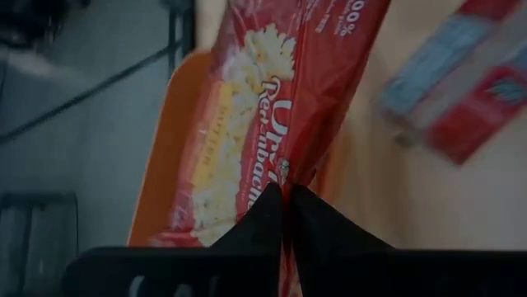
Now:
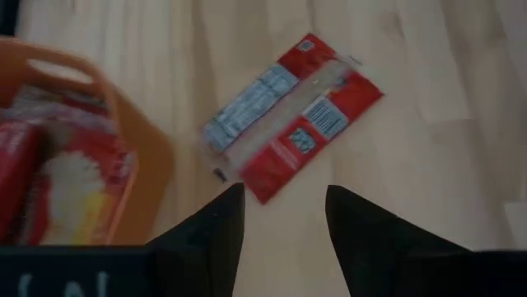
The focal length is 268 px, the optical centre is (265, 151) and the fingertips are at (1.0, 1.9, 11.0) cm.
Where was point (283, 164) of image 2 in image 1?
[481, 121]
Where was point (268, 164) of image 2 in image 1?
[460, 123]
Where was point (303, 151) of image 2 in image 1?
[509, 102]
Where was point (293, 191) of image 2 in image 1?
[497, 148]
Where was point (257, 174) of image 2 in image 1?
[448, 135]
